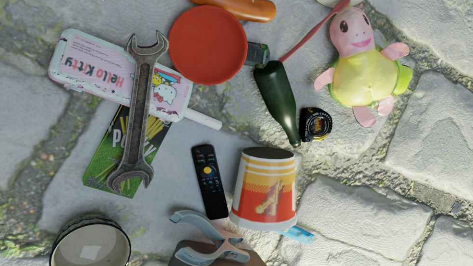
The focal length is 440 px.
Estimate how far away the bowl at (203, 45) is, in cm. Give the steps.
Opposite edges: (207, 4), (207, 85)
Physical span ≈ 12.6 cm
Apparent span = 85 - 4 = 81 px
Distance from the camera = focal length × physical span / apparent span = 440 × 12.6 / 81 = 68.4 cm
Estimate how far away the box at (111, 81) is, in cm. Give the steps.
Opposite edges: (54, 51), (188, 103)
Physical span ≈ 21.0 cm
Apparent span = √((188 - 54)² + (103 - 51)²) = 144 px
Distance from the camera = focal length × physical span / apparent span = 440 × 21.0 / 144 = 64.2 cm
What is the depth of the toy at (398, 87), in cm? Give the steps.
Opposite edges: (399, 60), (373, 107)
Physical span ≈ 11.1 cm
Apparent span = √((399 - 373)² + (107 - 60)²) = 54 px
Distance from the camera = focal length × physical span / apparent span = 440 × 11.1 / 54 = 90.4 cm
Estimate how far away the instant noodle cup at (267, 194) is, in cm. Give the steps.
Opposite edges: (262, 146), (262, 231)
Physical span ≈ 15.2 cm
Apparent span = 231 - 146 = 85 px
Distance from the camera = focal length × physical span / apparent span = 440 × 15.2 / 85 = 78.7 cm
